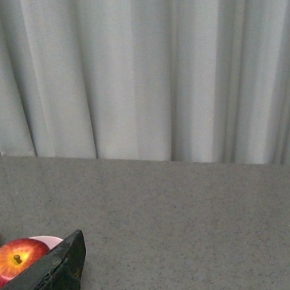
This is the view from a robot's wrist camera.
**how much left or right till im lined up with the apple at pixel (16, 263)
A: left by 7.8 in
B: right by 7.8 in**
A

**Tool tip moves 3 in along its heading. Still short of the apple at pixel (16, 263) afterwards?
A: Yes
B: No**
A

